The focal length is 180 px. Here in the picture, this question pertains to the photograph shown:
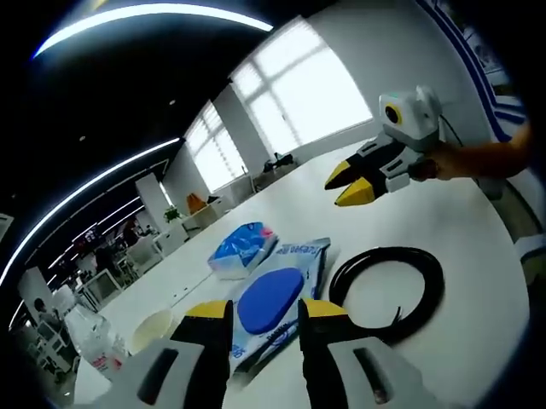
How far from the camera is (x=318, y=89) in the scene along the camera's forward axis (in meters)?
1.869

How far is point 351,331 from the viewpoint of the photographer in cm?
6.5

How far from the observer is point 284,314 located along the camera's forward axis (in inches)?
7.57

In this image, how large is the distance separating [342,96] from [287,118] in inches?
35.10

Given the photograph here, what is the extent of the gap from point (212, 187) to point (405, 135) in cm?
452.5

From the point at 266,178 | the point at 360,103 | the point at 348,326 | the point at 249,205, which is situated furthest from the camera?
the point at 266,178

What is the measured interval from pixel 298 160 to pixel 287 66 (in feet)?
4.846

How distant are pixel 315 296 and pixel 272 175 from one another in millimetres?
2406

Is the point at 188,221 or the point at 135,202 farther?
the point at 135,202

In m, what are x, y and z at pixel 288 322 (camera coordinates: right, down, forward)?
(0.021, 0.122, 0.179)

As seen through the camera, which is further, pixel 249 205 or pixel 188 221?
pixel 188 221

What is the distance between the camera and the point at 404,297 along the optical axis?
0.432 ft

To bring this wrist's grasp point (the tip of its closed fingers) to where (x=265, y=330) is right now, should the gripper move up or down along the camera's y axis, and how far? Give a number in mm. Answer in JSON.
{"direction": "down", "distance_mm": 82}

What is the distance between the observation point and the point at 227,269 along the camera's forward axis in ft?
1.120

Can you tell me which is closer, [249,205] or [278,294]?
[278,294]

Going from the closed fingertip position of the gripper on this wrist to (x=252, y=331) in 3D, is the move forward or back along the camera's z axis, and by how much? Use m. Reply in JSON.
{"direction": "forward", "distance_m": 0.057}

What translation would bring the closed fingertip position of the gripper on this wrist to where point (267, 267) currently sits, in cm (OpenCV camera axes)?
(-0.2, 3.5, 16.6)

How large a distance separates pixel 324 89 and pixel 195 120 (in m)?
3.080

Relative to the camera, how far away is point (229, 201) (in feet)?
10.571

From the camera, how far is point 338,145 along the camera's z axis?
2.077 m

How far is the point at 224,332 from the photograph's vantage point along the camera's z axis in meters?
0.070

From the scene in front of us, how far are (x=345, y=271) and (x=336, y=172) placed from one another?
130 millimetres

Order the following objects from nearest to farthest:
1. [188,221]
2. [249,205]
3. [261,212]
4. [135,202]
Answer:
1. [261,212]
2. [249,205]
3. [188,221]
4. [135,202]

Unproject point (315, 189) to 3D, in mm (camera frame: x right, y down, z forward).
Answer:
(171, -98, 664)

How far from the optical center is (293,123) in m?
2.358

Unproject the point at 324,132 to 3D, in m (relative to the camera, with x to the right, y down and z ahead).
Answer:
(0.732, -1.112, 2.158)

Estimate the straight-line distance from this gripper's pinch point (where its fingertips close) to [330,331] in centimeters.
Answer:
6.4
